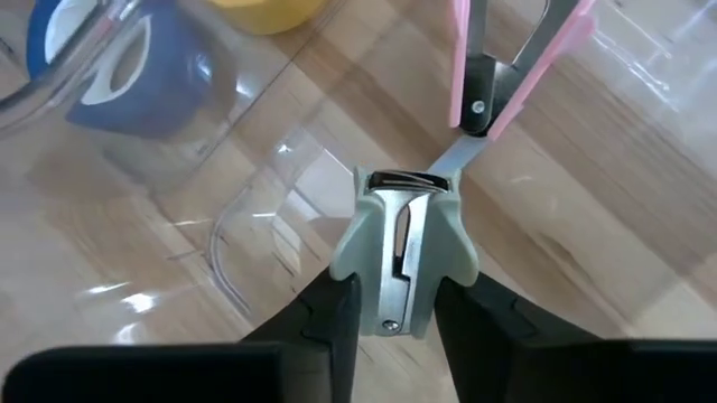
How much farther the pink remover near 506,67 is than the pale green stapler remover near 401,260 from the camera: 3 centimeters.
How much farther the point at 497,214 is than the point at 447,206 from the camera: 6 centimeters.
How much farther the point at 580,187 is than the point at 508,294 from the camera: 7 centimeters.
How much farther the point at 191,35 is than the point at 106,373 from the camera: 12 centimeters.
